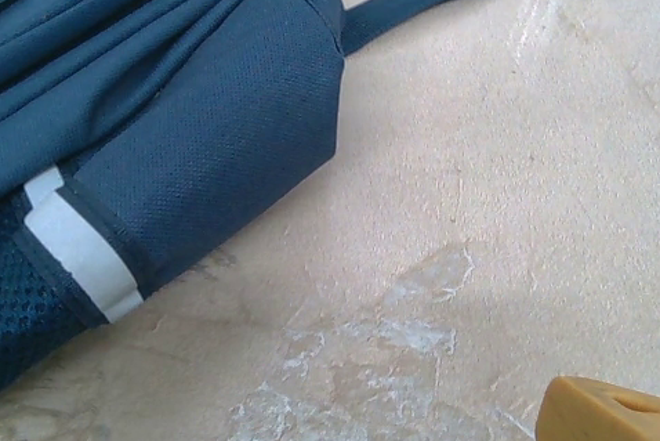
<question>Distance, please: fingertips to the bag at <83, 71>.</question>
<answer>4.2 inches</answer>
